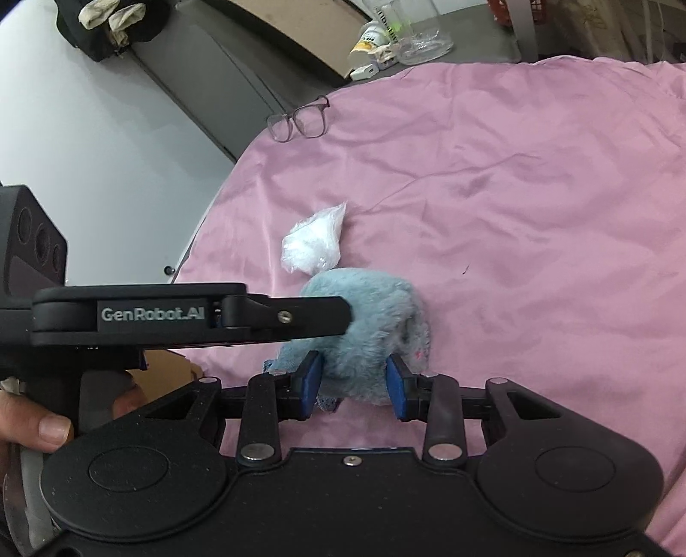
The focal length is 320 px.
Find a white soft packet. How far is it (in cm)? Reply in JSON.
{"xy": [311, 250], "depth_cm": 28.6}
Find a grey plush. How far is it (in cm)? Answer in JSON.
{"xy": [389, 321], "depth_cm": 15.3}
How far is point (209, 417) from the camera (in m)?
0.07
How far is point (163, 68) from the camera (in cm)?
101.3
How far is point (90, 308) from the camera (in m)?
0.07
